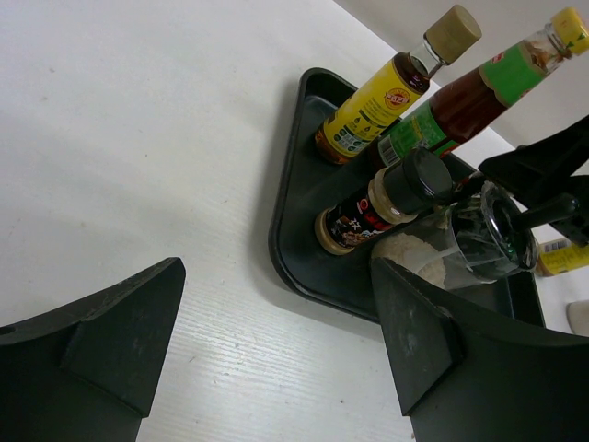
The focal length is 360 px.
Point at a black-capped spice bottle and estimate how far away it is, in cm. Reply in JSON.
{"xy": [403, 191], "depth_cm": 22.4}
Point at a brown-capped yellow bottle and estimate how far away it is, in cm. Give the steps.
Pixel: (401, 80)
Edges: (381, 68), (413, 102)
Size in pixels = √((413 − 381)² + (102 − 68)²) = 47 px
Physical size ≈ 3.6 cm
Depth = focal length × physical size / size in pixels = 360 × 3.6 / 47 = 27.6 cm
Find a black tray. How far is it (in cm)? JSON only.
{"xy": [336, 281], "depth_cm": 28.8}
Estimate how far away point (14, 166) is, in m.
0.20
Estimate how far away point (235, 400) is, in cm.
21.3
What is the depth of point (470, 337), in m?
0.07
